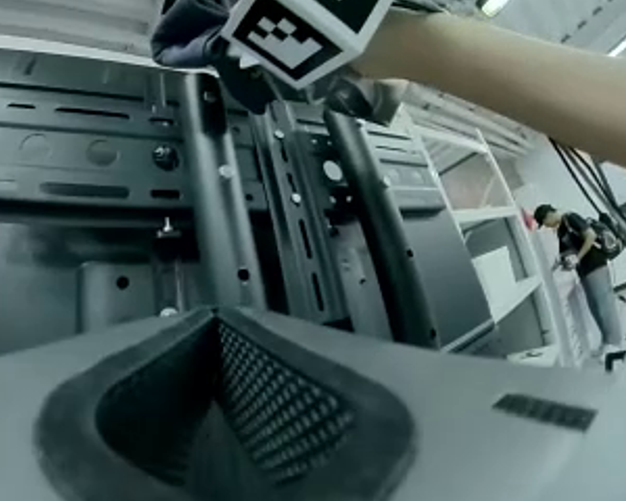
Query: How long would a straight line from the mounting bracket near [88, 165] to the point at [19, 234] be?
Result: 11.9 centimetres
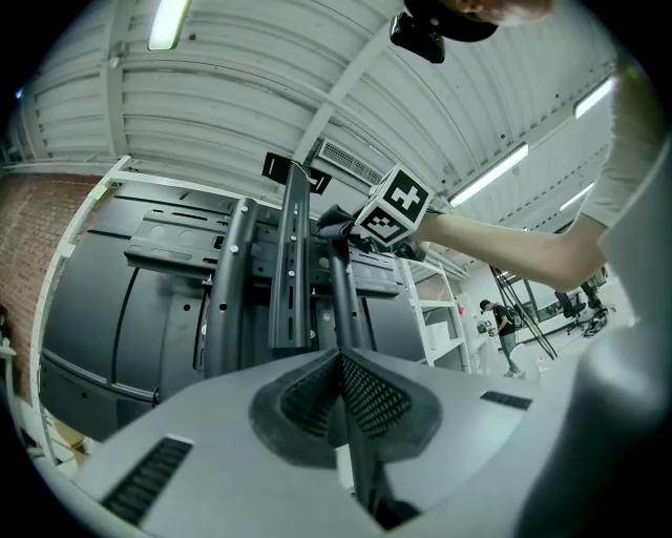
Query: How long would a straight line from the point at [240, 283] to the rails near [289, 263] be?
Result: 11.5 centimetres
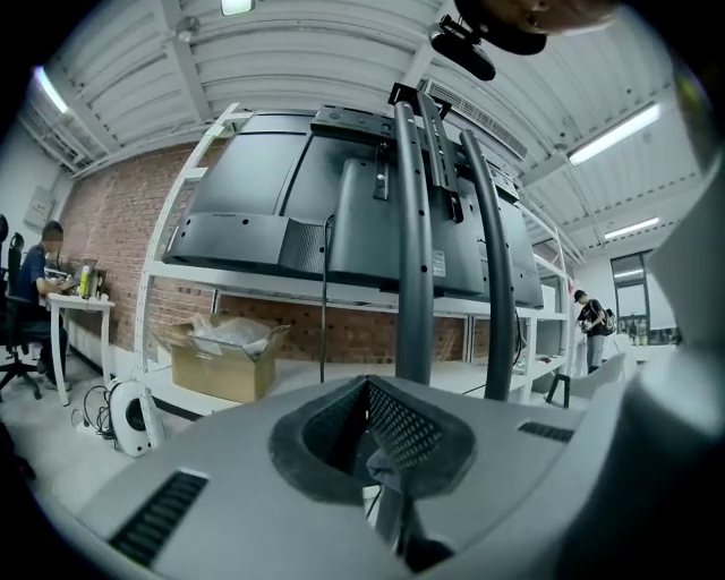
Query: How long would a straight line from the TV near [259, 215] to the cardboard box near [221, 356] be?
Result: 42.4 centimetres
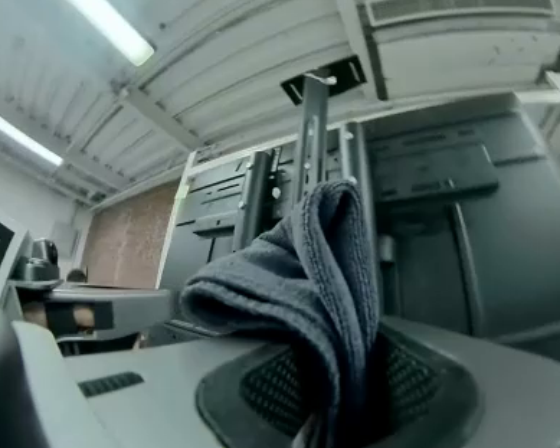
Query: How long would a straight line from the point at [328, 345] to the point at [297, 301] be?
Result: 2.0 centimetres
